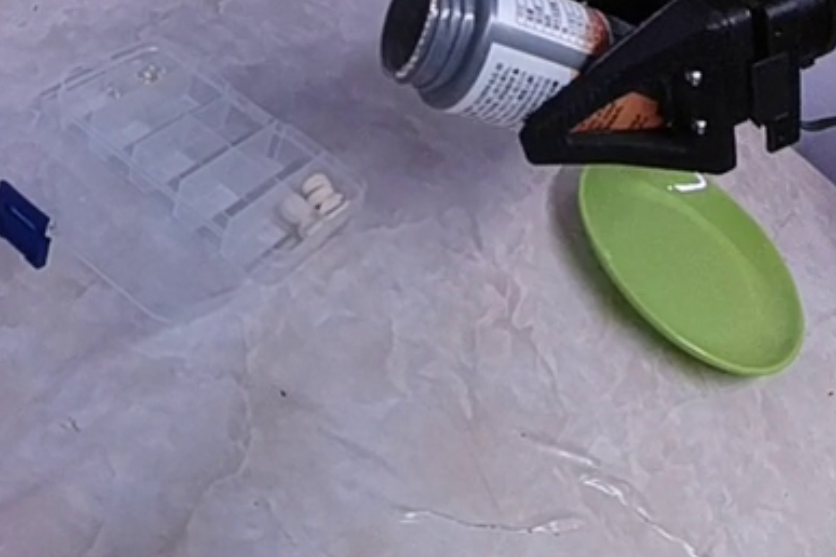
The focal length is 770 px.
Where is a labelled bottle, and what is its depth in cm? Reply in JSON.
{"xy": [482, 42], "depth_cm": 22.9}
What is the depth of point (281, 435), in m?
0.251
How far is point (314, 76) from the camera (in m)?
0.385
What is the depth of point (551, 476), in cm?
27.2
